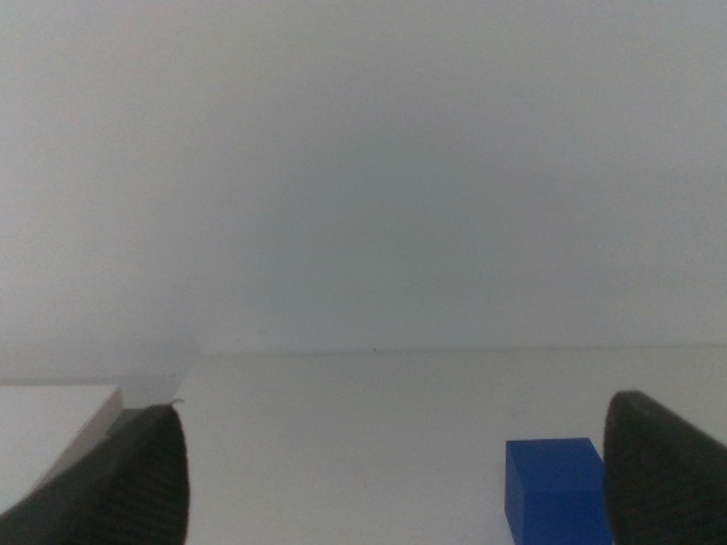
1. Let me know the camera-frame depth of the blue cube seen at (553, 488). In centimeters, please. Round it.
approx. 36 cm
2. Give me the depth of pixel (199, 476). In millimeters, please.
approx. 477 mm
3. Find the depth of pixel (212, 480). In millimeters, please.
approx. 471 mm
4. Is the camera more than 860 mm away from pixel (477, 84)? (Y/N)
N
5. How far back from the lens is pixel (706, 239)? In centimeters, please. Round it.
approx. 61 cm
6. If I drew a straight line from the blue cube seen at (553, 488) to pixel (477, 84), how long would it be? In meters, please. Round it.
approx. 0.34 m
